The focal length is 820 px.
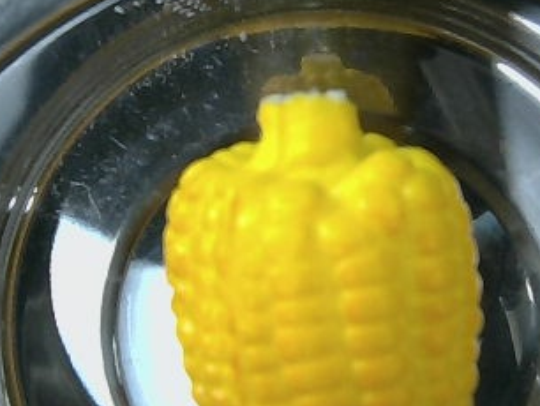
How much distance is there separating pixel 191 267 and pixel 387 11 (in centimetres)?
8.8

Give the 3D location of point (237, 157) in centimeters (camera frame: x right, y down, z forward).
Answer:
(-0.6, -0.8, 14.2)

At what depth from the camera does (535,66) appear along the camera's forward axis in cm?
19.3

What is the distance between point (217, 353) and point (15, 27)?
3.39 inches

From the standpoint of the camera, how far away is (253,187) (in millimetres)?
127

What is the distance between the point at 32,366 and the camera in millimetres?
229

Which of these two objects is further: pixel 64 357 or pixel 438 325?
pixel 64 357

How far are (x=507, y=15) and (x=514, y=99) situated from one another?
3.4cm

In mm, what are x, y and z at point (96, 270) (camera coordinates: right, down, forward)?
(-50, 19, 235)

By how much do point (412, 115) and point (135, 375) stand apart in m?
0.110

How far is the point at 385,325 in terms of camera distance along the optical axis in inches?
5.08

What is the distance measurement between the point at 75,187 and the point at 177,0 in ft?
0.228

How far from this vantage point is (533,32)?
0.181 m

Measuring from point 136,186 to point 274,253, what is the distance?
0.364ft

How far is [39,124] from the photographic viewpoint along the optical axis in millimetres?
200

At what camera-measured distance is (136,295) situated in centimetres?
23.9

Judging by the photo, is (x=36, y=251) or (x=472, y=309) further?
(x=36, y=251)

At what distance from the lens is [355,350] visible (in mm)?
129

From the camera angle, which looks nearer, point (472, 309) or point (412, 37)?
point (472, 309)

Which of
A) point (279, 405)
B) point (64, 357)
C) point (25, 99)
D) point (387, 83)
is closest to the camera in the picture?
point (279, 405)

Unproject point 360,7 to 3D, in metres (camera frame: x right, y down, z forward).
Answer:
(0.021, -0.045, 0.188)

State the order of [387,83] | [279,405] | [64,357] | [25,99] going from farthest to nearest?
[64,357], [387,83], [25,99], [279,405]

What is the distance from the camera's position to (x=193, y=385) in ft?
0.461
